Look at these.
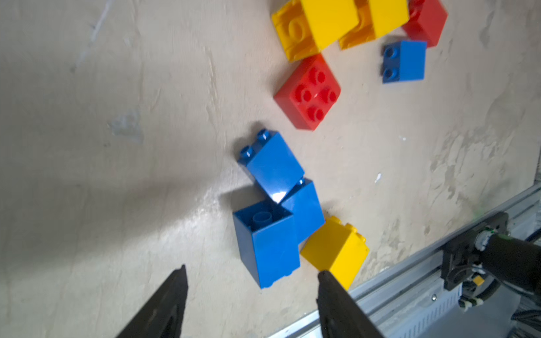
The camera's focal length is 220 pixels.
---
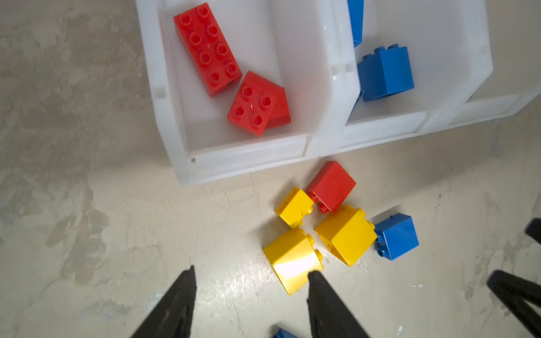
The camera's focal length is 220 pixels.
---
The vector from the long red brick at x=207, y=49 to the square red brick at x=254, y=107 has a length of 6.0 cm.
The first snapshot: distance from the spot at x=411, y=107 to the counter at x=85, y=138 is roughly 28.5 cm
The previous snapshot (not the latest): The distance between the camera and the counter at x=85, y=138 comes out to 10.6 cm.
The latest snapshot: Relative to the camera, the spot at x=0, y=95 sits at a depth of 15.3 cm.
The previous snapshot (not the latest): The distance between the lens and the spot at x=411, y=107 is 24.5 cm.
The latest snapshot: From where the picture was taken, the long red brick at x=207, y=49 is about 17.7 cm away.
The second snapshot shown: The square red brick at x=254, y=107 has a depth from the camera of 17.8 cm.
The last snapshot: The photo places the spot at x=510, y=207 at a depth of 31.6 cm.
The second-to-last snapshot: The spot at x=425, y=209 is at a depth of 29.8 cm.
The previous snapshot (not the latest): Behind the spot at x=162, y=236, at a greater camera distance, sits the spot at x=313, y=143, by 5.0 cm.
